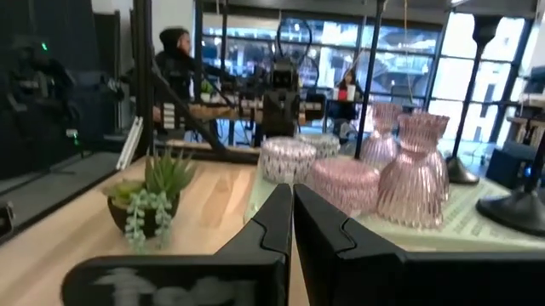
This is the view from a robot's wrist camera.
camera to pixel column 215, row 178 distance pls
roughly 66 cm
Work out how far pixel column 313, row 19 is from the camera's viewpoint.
roughly 440 cm
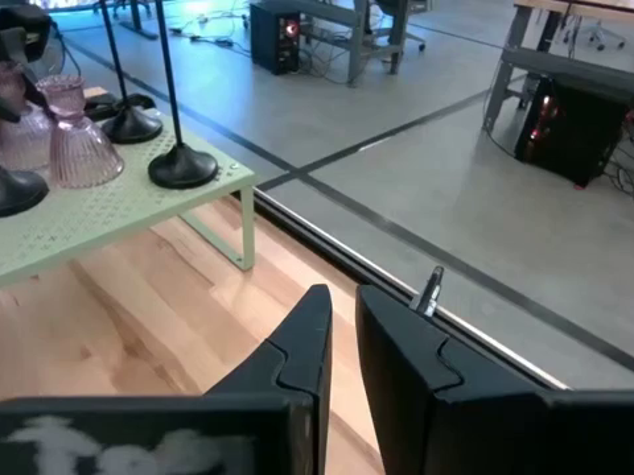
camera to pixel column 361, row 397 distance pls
roughly 40 cm
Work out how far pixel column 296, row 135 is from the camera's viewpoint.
roughly 270 cm
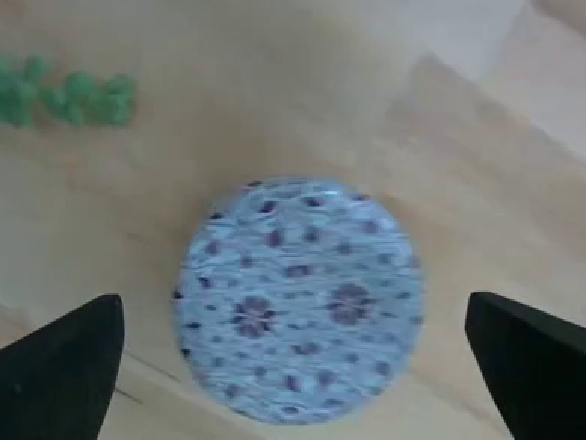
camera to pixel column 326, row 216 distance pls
roughly 11 cm
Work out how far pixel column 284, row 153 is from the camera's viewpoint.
roughly 15 cm
